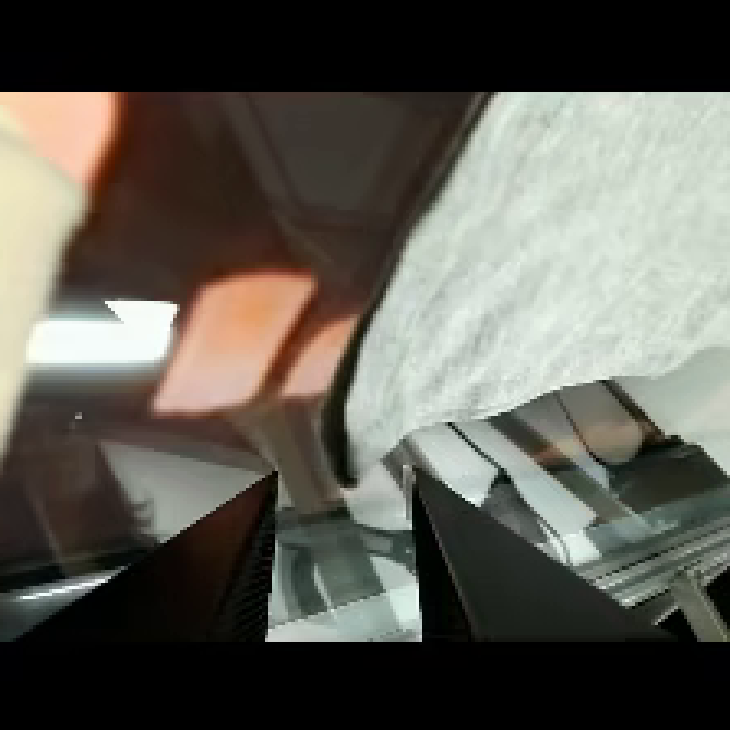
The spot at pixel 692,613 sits 55.1 centimeters from the camera.
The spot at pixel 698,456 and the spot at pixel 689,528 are 10.2 centimeters apart.
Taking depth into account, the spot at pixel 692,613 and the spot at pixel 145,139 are 53.1 centimeters apart.
